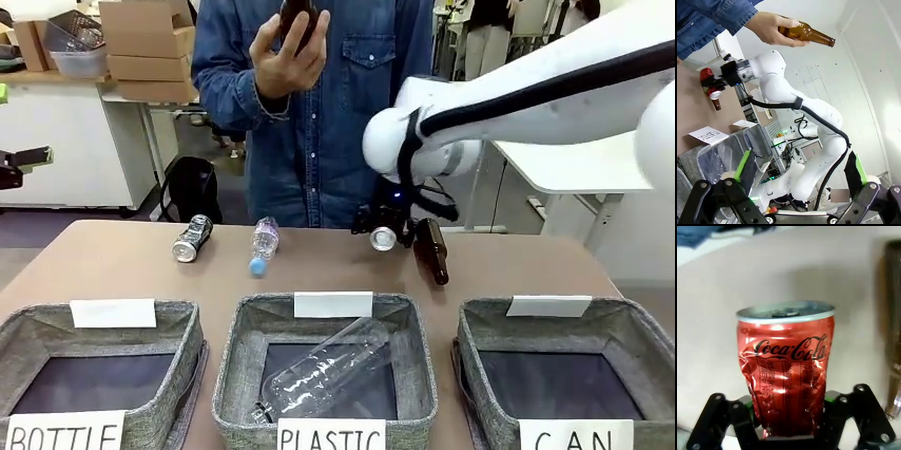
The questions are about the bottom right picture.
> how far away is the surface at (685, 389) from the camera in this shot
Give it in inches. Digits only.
10.8
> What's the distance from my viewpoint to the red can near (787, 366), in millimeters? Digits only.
90
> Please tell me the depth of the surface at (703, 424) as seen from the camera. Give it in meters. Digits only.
0.087
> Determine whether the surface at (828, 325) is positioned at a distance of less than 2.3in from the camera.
No.
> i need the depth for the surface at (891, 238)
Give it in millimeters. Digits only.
120
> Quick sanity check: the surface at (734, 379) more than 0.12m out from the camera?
Yes.
